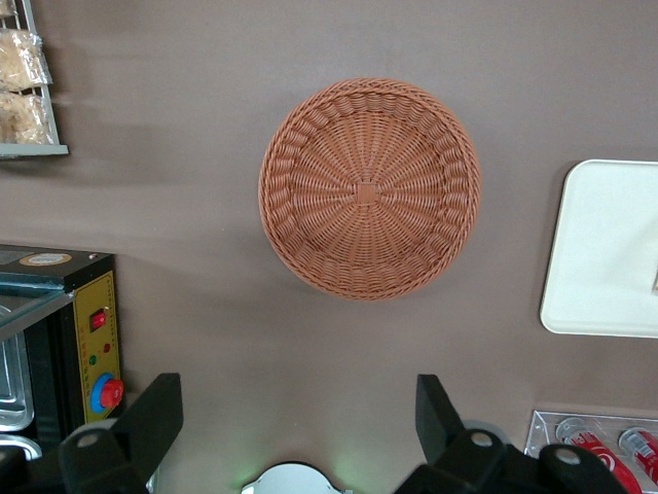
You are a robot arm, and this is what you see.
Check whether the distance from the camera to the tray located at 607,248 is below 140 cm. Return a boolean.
true
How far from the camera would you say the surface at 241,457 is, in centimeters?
70.4 cm
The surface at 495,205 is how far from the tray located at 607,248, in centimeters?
18.2 cm
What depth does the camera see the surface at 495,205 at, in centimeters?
57.8 cm
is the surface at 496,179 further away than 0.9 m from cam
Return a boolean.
false
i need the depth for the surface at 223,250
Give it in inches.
23.9 in
